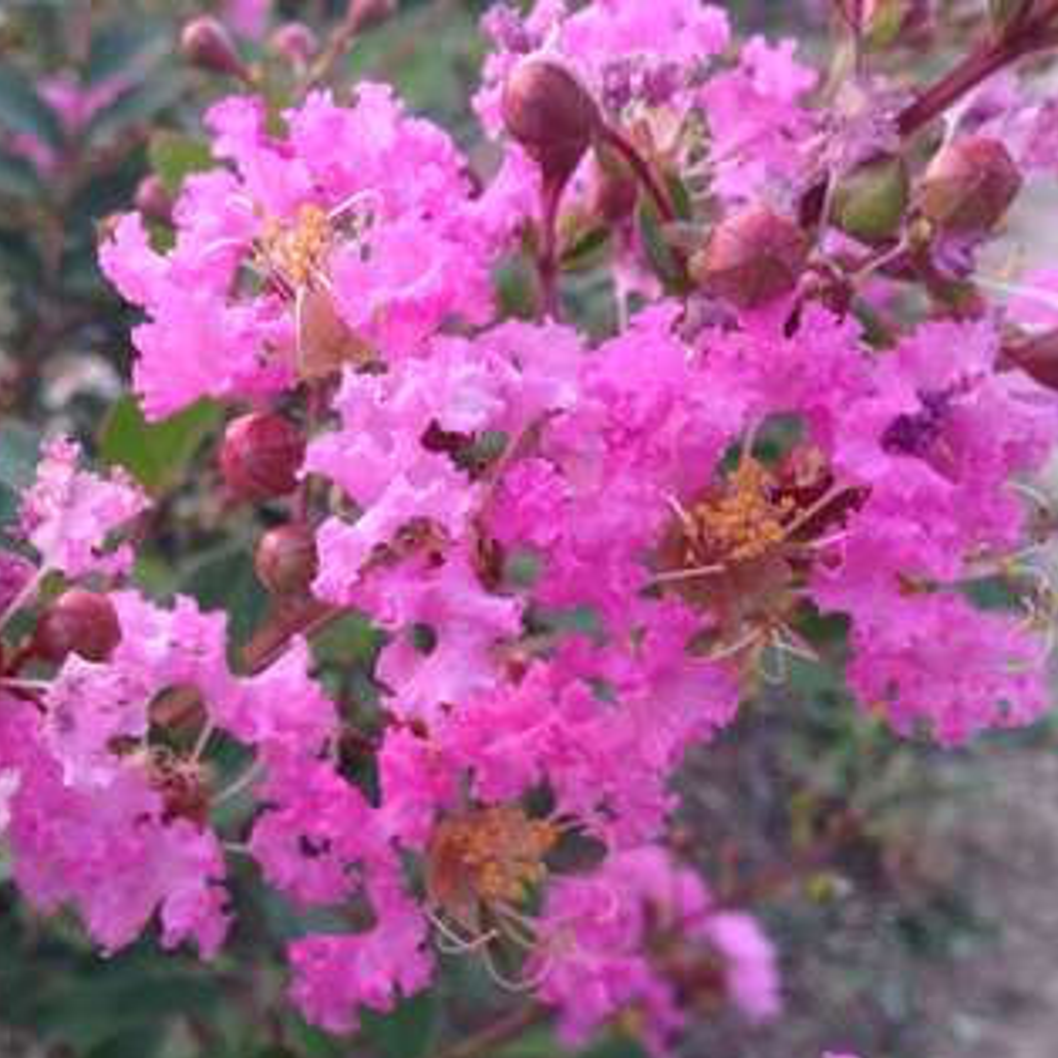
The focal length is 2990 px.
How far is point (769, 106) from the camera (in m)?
0.296
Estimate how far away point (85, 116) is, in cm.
44.6
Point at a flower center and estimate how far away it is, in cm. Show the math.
Location: (486, 860)
Opposite edges: (429, 891), (554, 827)
Apparent span = √((554 - 429)² + (891 - 827)²) = 140 px
Actual span ≈ 1.4 cm
Distance = focal length × actual span / apparent span = 2990 × 1.4 / 140 = 29.9 cm
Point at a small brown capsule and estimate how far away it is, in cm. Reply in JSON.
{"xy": [753, 257], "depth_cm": 26.4}
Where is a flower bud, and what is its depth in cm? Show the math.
Location: (550, 116)
Opposite edges: (527, 58), (571, 173)
Apparent span = √((571 - 527)² + (173 - 58)²) = 123 px
Actual span ≈ 1.1 cm
Distance = focal length × actual span / apparent span = 2990 × 1.1 / 123 = 26.7 cm
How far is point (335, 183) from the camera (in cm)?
28.6
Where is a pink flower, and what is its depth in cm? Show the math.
Location: (301, 251)
Opposite edges: (136, 338), (466, 170)
Apparent span = √((466 - 136)² + (338 - 170)²) = 370 px
Actual span ≈ 3.5 cm
Distance = focal length × actual span / apparent span = 2990 × 3.5 / 370 = 28.3 cm
